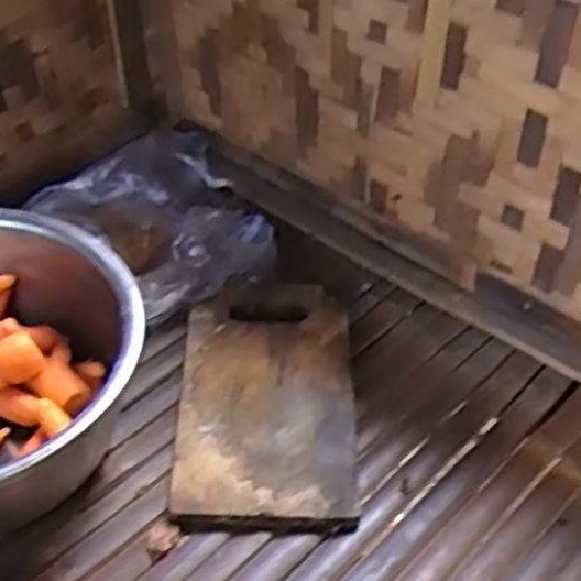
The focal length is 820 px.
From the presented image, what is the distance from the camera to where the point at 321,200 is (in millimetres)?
925

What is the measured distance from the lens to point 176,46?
0.97m

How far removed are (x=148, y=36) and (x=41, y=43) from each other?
0.438 feet

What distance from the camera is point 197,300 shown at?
826 millimetres

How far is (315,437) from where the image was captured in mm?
695

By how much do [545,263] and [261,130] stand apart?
34.3cm

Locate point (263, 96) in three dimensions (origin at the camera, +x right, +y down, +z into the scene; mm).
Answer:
(-29, -200, 906)

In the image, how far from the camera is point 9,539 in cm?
62.9

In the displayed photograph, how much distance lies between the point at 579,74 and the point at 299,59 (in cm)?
28.2

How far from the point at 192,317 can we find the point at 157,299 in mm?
40

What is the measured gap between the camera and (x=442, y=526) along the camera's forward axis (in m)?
0.66

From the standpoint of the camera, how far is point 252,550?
632 mm

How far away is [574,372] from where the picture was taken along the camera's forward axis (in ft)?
2.55

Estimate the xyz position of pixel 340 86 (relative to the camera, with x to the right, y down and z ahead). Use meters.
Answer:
(0.047, -0.192, 0.832)

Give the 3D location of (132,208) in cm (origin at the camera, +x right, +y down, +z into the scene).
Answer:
(-16.5, -8.2, 87.3)

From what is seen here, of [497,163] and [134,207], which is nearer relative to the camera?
[497,163]

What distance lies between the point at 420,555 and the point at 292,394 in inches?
7.33

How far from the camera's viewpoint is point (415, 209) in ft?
2.79

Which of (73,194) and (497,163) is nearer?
(497,163)

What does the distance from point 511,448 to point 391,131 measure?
0.32 metres
